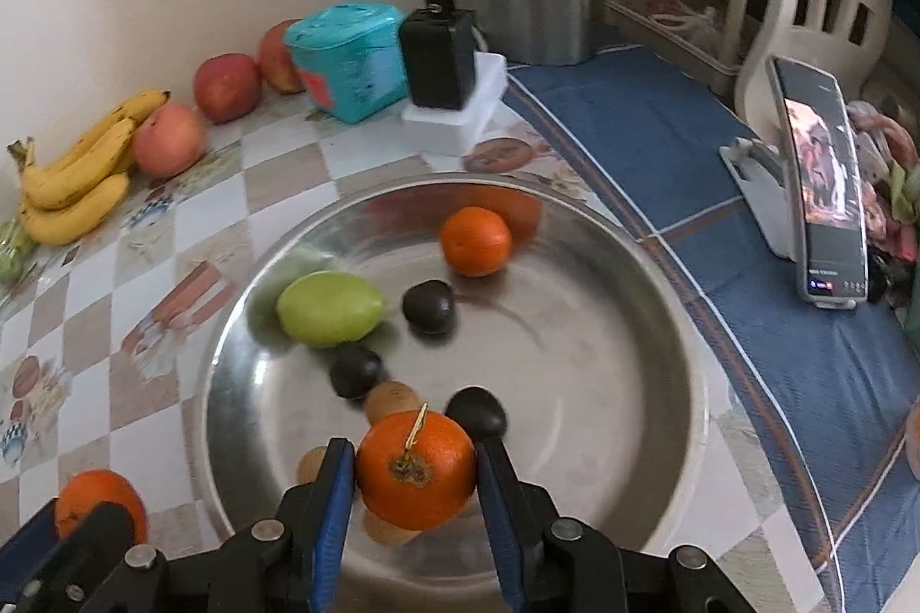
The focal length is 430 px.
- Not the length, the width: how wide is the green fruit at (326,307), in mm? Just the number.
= 37
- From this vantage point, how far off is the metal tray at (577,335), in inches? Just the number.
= 8.0
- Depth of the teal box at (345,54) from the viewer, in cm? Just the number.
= 25.7
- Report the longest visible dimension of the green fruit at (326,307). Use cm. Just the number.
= 5.2
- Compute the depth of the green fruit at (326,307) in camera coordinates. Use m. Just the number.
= 0.199
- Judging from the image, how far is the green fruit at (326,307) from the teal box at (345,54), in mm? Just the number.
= 202
